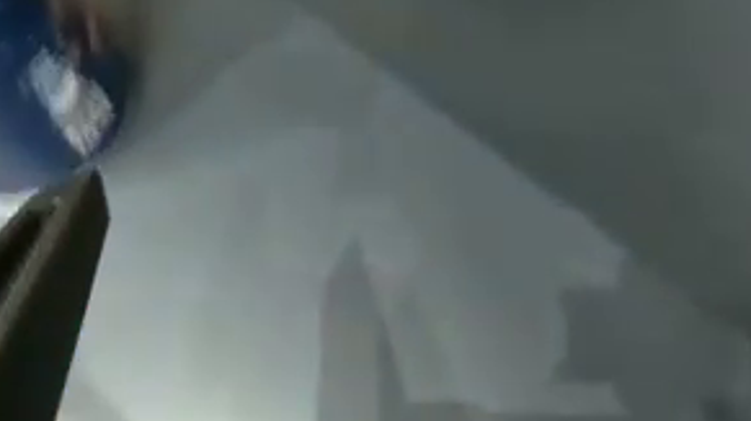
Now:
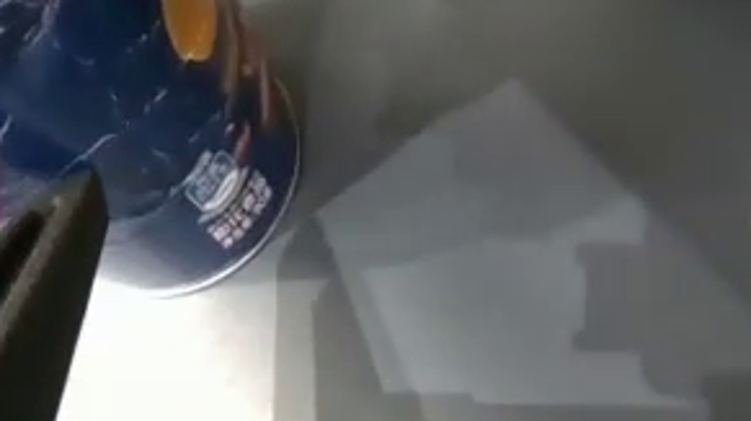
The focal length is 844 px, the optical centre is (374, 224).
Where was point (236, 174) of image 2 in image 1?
[74, 79]
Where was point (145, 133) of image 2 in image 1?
out of view
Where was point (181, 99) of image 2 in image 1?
[16, 6]
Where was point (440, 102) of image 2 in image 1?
[243, 34]
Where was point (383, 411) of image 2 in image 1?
[219, 260]
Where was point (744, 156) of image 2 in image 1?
[475, 43]
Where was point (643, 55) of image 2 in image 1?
out of view
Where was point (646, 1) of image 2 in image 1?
out of view
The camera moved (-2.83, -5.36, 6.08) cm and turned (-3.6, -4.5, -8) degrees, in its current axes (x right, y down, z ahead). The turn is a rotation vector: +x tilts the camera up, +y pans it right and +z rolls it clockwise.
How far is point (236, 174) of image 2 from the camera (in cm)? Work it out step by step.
Match in image 1: (74, 79)
Lens distortion: small
Corrected for the turn = (74, 79) rotated by (3.6, 4.5, 8) degrees = (169, -8)
Parallax in y = -8 - 174 = -182 px
Pixels from centre = -8 - 224 = -232 px
Depth = (focal length * move down - pixels from centre * move ahead) / parallax = (844 * (-5.36) - (-232) * 6.08) / (-182) = (-4523.84 - (-1410.56)) / (-182) = -3113.28 / (-182) = 17.1 cm
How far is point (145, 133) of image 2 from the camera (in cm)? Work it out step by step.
Match in image 1: out of view, so can't triangulate
Estimated depth ~ 13.4 cm
